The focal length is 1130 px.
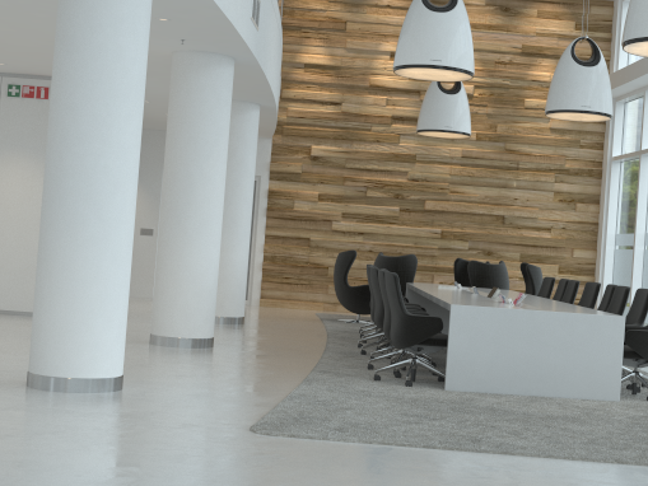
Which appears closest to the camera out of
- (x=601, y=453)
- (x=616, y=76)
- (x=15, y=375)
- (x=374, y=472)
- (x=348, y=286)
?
(x=374, y=472)

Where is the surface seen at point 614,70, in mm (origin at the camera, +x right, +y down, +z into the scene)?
(5330, -3172, 20357)

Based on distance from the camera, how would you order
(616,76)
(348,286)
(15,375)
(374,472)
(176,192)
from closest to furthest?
(374,472), (15,375), (176,192), (348,286), (616,76)

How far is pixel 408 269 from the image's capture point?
16496mm

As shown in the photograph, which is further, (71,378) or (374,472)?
(71,378)

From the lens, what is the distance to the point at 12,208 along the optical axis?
14.9 m

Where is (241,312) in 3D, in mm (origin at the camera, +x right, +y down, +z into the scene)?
(-1140, 966, 15907)

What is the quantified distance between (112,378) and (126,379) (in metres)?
0.76

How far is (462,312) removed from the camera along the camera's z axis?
31.1ft

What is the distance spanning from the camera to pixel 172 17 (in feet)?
33.6

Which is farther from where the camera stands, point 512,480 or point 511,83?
point 511,83

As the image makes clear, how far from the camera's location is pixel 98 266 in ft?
26.6

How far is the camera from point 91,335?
809cm

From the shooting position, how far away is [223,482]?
5.36 m

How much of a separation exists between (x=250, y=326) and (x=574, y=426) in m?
8.38

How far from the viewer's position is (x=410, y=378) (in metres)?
9.91

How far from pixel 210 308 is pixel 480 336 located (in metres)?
3.63

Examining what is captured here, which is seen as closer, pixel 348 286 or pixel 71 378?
pixel 71 378

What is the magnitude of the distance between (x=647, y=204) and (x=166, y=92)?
8.36 m

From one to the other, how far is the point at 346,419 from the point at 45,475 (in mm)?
2626

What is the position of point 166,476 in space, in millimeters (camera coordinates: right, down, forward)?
(-740, 1103, 5430)

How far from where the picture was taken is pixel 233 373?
987cm

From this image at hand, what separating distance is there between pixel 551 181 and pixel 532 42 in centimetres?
260
